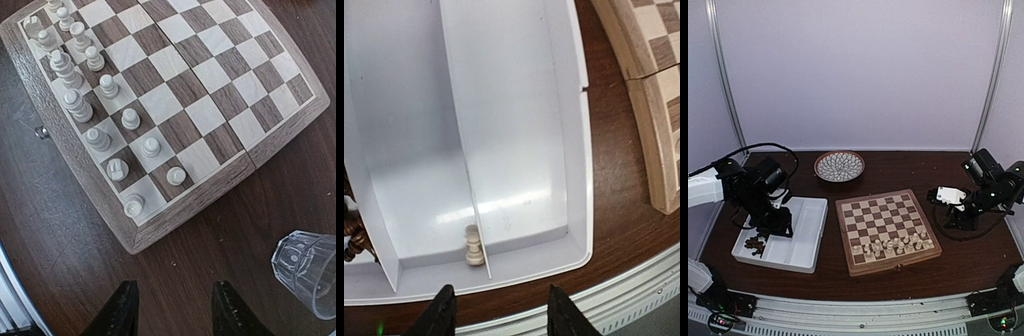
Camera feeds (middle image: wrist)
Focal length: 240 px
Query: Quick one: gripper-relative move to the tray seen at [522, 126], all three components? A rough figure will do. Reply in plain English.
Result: Travel 14 millimetres to the right, 48 millimetres up and 112 millimetres forward.
